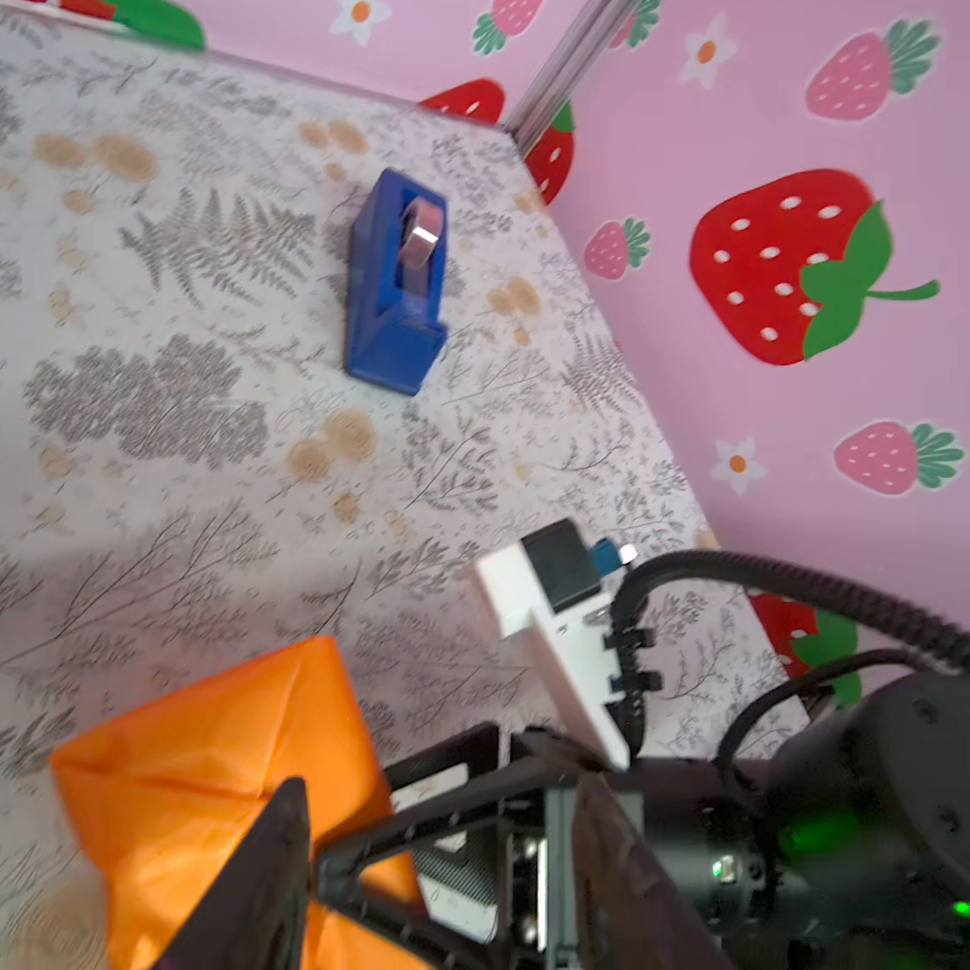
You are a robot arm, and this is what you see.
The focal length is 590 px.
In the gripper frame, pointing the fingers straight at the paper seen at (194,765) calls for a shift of 7 cm left and 6 cm down.
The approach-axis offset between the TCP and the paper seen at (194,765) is 5 cm.
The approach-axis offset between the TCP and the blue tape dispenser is 36 cm.
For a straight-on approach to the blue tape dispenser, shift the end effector 4 cm left and 1 cm up.
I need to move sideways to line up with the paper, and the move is 7 cm left.
